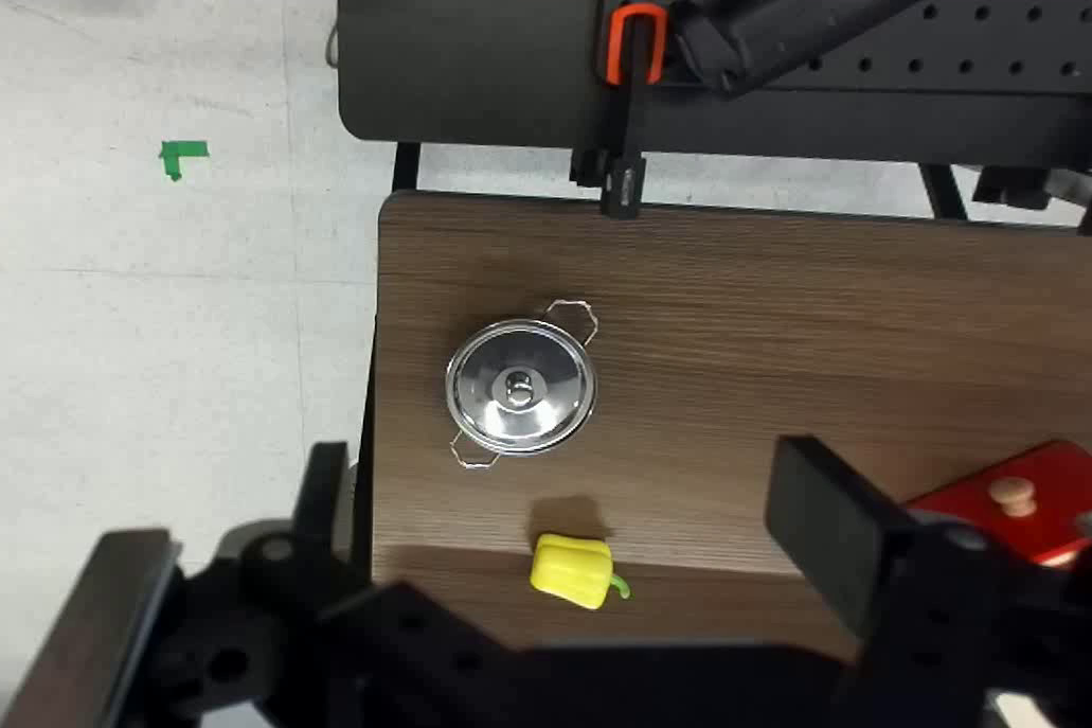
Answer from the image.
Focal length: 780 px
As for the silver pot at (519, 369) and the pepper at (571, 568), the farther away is the pepper.
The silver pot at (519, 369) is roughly 10cm across.
